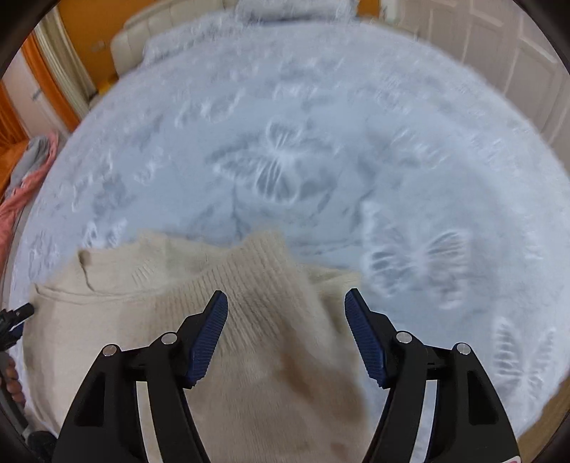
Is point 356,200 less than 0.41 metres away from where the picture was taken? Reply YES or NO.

YES

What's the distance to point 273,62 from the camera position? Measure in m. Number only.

0.390

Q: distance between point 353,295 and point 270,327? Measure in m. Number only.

0.059

